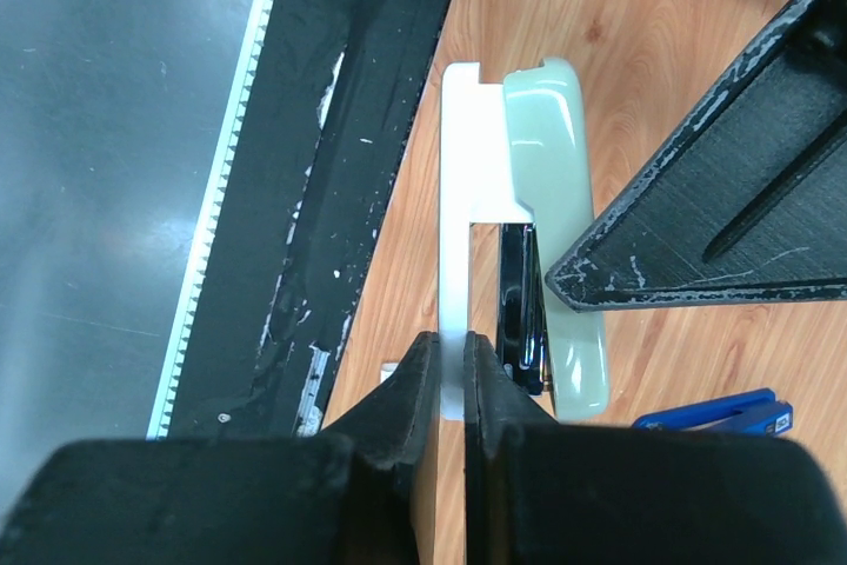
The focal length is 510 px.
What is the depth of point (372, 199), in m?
0.397
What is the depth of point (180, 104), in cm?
35.7
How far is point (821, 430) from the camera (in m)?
0.527
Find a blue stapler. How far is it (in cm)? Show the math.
Position in the image: (747, 412)
Opposite edges: (655, 411), (792, 411)
Size in pixels = 792 − 655 = 137 px
True size ≈ 12.4 cm
Depth = focal length × true size ÷ size in pixels = 510 × 12.4 ÷ 137 = 46.2 cm
